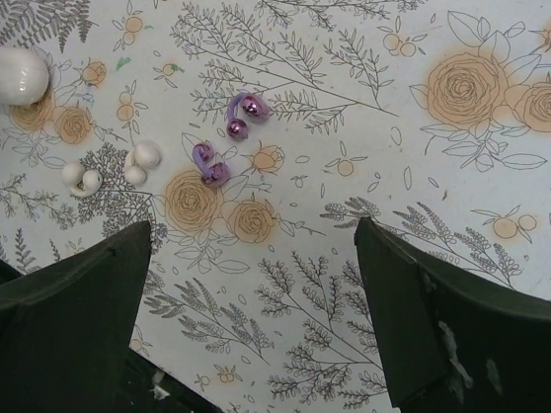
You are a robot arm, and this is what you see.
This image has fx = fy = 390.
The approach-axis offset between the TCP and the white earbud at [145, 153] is 0.090 m.
